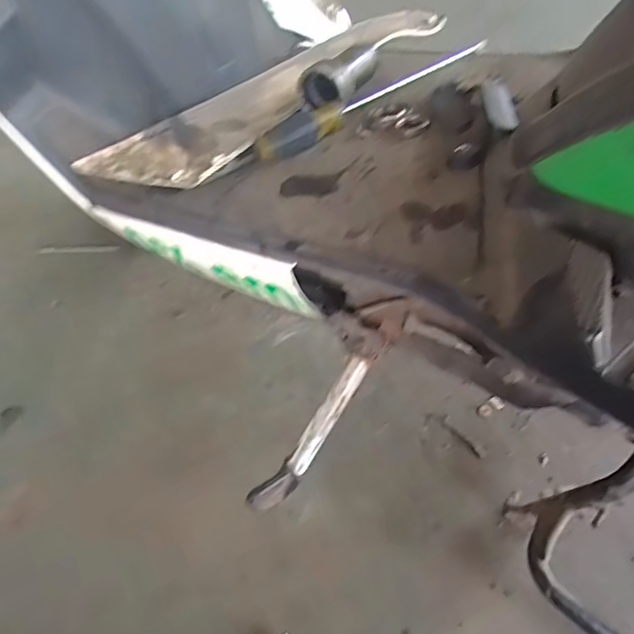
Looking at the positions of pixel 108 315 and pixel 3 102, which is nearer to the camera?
pixel 3 102

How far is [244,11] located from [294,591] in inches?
28.54

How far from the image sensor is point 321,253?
0.448m

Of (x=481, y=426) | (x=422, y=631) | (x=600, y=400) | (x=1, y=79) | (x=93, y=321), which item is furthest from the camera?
(x=93, y=321)

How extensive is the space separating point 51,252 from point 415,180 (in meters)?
0.857

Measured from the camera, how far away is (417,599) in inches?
25.81

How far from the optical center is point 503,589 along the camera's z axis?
2.103 feet

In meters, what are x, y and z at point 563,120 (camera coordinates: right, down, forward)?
(0.168, -0.134, 0.362)

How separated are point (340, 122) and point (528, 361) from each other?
34.4cm

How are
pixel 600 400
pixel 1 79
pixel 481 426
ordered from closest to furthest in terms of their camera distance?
1. pixel 600 400
2. pixel 1 79
3. pixel 481 426

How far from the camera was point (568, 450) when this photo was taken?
2.380 feet

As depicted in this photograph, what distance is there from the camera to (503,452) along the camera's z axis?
2.440 ft

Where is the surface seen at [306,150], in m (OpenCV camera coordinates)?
(-0.011, -0.173, 0.552)

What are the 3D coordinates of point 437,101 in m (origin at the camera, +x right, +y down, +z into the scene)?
(0.128, -0.230, 0.569)

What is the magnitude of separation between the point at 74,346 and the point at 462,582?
726mm

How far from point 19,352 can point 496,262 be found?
858 mm

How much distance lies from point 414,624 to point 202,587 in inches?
10.86

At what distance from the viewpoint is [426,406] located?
0.785 metres

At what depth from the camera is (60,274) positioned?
3.401 ft

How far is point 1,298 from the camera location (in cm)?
101.2

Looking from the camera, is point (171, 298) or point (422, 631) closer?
point (422, 631)

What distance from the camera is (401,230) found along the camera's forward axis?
1.450 ft

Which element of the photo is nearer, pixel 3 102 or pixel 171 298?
pixel 3 102
